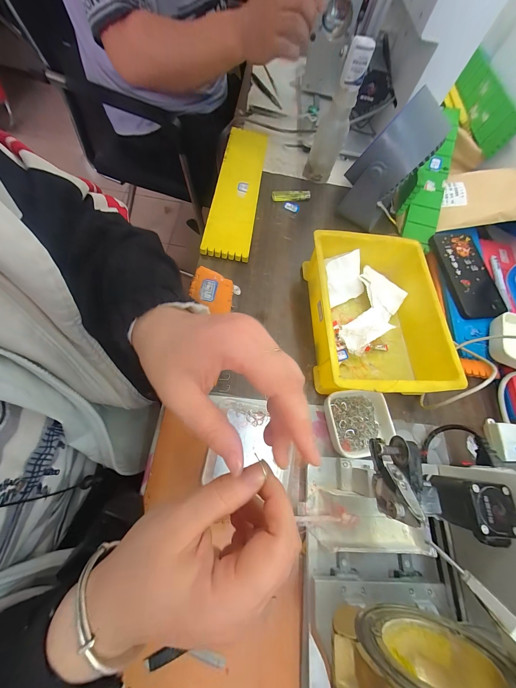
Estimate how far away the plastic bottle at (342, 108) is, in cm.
45.5
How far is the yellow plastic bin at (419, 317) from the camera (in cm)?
36.0
